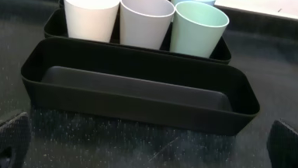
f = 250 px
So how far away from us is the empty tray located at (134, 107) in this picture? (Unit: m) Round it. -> ~0.27 m
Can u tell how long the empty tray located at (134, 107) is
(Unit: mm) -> ~266 mm
